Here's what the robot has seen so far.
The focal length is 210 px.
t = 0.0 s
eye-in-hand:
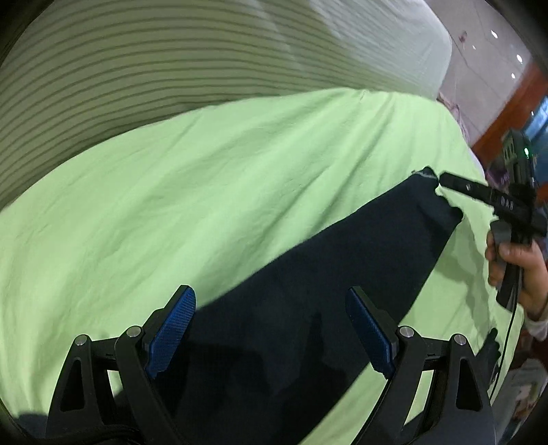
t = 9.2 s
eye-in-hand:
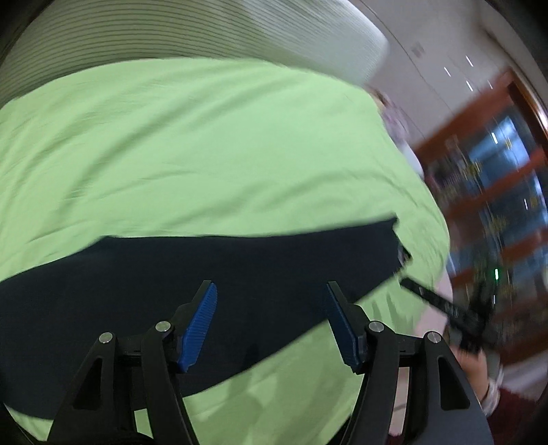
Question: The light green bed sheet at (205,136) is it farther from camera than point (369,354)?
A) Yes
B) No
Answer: A) Yes

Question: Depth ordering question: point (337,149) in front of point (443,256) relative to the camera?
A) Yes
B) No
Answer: A) Yes

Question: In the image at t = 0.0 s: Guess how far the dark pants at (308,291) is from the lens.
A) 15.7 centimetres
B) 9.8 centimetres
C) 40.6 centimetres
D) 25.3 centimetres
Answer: A) 15.7 centimetres

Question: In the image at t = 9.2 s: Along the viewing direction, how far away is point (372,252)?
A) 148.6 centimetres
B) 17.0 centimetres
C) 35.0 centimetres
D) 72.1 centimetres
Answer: C) 35.0 centimetres

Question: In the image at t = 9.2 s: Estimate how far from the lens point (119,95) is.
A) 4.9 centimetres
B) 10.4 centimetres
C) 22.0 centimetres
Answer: C) 22.0 centimetres

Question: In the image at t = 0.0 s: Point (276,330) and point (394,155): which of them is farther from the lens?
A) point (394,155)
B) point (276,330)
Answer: A) point (394,155)

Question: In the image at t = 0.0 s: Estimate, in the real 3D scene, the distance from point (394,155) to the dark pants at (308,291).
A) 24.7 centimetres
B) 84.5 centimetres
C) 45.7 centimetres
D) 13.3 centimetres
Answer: A) 24.7 centimetres

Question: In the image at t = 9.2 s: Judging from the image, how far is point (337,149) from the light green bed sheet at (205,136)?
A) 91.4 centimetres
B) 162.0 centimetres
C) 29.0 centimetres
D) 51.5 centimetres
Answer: C) 29.0 centimetres

